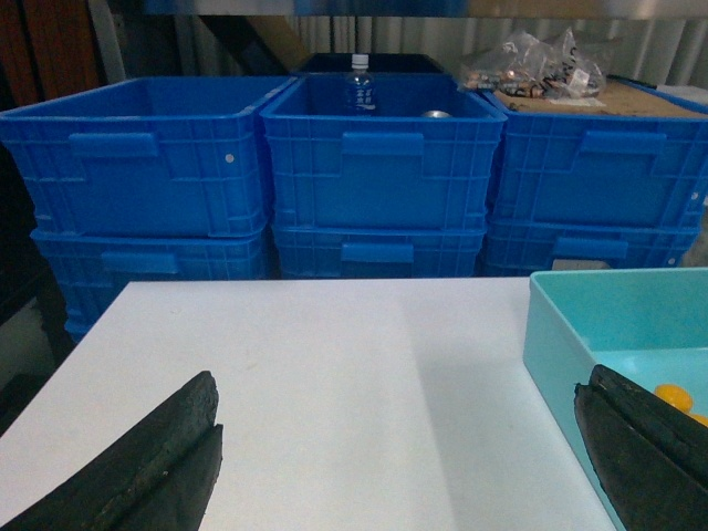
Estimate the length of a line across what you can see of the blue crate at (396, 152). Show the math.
True size ≈ 28.5 cm
Opposite edges: (272, 152), (493, 152)
Size in pixels = 493 - 272 = 221 px
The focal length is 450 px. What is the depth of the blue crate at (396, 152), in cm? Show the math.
Distance from the camera = focal length * true size / size in pixels = 450 * 28.5 / 221 = 58.0 cm
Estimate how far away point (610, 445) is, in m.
0.091
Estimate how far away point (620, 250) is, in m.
0.652
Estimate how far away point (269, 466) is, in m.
0.359
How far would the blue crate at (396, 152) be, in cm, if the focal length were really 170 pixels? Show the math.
Distance from the camera = focal length * true size / size in pixels = 170 * 28.5 / 221 = 21.9 cm
